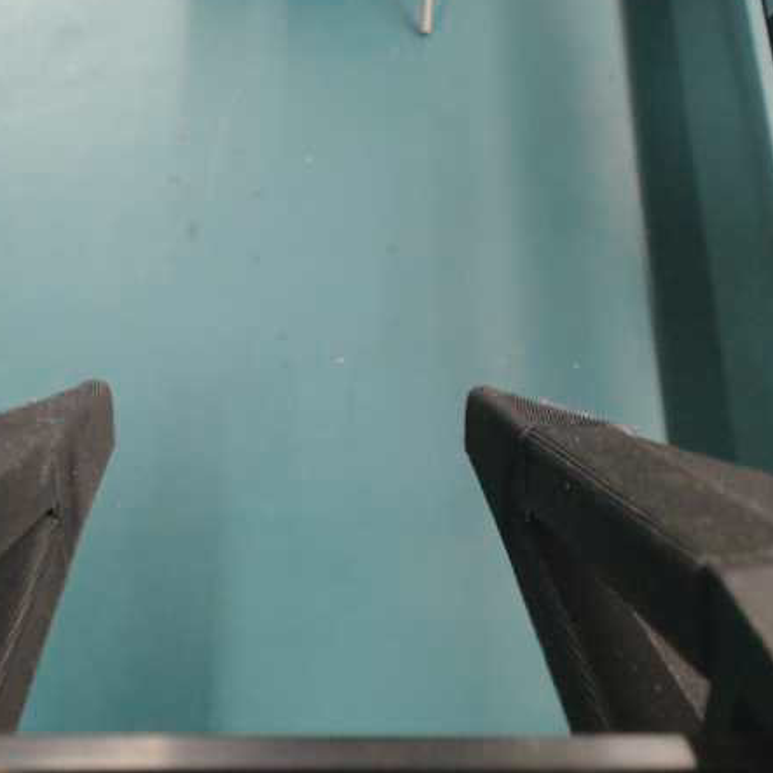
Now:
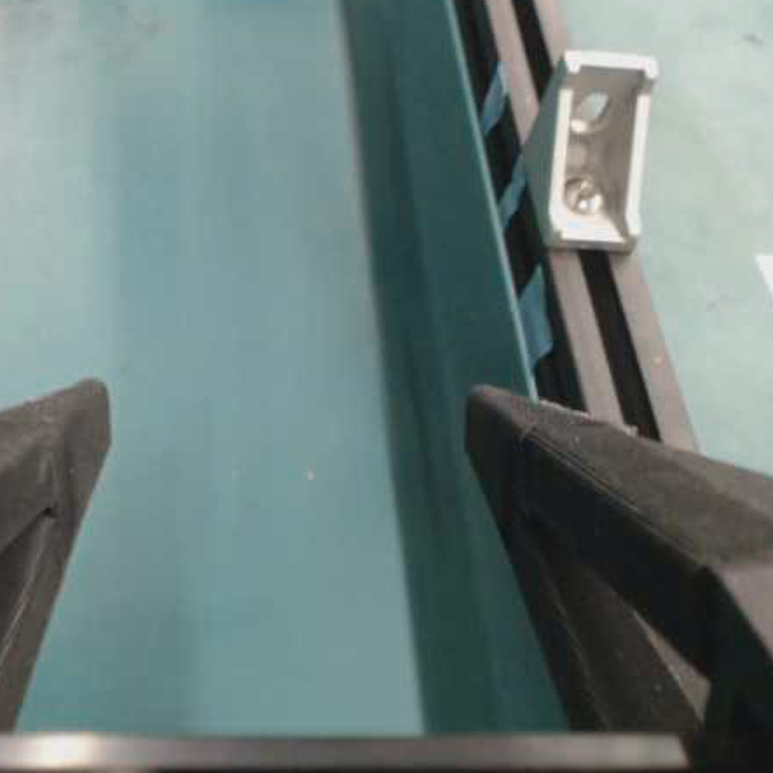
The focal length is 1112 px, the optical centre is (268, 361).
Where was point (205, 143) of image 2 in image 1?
[466, 14]
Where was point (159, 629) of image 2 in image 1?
[436, 509]
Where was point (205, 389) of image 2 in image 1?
[473, 276]
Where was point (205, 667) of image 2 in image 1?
[479, 548]
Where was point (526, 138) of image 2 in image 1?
out of view
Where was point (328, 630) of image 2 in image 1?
hidden
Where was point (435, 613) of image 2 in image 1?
hidden
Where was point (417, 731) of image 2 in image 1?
hidden
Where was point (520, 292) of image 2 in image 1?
out of view
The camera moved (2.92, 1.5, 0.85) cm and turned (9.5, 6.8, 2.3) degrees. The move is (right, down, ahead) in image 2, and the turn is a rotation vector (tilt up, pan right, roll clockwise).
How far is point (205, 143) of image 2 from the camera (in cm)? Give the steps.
Same point in image 1: (466, 14)
Lens distortion: small
With the camera's turn undone = (466, 14) rotated by (-9.5, -6.8, -2.3) degrees = (317, 207)
Shift in x = 317 - 205 = 112 px
Pixels from centre = 317 - 268 = 49 px
Depth = (focal length * move right - pixels from centre * move ahead) / shift = (1112 * 2.92 - 49 * 0.85) / 112 = (3247.04 - 41.65) / 112 = 3205.39 / 112 = 28.6 cm
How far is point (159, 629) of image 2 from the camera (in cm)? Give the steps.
Same point in image 1: (436, 509)
Lens distortion: small
With the camera's turn undone = (436, 509) rotated by (-9.5, -6.8, -2.3) degrees = (316, 696)
Shift in x = 316 - 159 = 157 px
Pixels from centre = 316 - 268 = 48 px
Depth = (focal length * move right - pixels from centre * move ahead) / shift = (1112 * 2.92 - 48 * 0.85) / 157 = (3247.04 - 40.8) / 157 = 3206.24 / 157 = 20.4 cm
